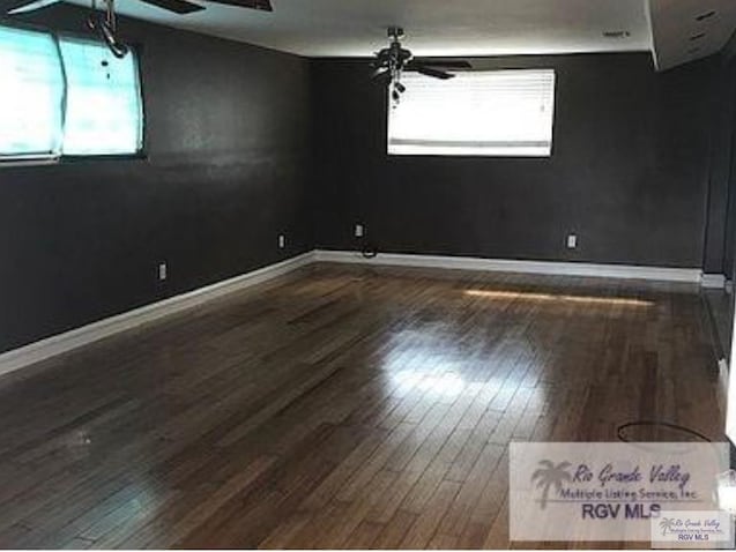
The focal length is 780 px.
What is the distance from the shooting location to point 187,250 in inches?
261

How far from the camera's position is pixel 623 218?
808cm

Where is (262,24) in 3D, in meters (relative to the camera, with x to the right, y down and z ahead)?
(-0.82, -1.97, 6.09)

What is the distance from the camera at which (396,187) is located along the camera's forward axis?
8859 millimetres

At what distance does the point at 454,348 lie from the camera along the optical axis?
5390 mm

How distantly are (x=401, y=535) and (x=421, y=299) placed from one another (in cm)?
427

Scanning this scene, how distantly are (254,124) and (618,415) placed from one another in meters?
4.82

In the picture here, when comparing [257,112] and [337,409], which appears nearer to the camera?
[337,409]

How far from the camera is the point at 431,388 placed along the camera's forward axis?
14.8ft

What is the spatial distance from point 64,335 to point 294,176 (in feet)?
12.7

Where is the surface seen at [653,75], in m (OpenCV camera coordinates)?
(2.86, -2.01, 7.78)

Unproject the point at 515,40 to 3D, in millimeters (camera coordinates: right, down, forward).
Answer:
(1323, -2103, 6948)

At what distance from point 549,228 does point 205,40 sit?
4037mm

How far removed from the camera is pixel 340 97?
8.93m

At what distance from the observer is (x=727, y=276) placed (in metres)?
7.08

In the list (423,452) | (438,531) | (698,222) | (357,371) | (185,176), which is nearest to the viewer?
(438,531)

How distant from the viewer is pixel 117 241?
18.8 ft

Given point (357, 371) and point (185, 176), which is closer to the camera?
point (357, 371)

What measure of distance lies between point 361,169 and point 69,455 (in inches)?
235

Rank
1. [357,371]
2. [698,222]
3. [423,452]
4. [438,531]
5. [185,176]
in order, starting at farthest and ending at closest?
1. [698,222]
2. [185,176]
3. [357,371]
4. [423,452]
5. [438,531]

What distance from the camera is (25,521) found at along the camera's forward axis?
9.53 ft

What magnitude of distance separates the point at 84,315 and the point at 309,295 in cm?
229

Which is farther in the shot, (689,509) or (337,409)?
(337,409)
